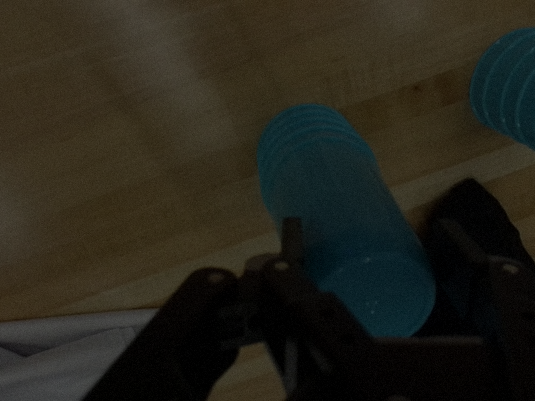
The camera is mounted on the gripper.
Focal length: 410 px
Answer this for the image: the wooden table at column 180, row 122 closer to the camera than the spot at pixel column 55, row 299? Yes
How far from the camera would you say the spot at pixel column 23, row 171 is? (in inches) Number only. 11.3
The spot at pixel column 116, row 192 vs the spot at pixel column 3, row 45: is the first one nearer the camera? No
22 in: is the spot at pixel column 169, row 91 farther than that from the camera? No
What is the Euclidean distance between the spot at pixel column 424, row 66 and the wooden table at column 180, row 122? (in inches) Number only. 6.8
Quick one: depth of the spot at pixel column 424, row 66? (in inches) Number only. 11.0
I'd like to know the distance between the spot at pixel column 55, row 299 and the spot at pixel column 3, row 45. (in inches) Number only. 7.6
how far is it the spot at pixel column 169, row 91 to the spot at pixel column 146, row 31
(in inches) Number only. 1.5
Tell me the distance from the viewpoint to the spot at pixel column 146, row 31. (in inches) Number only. 10.0
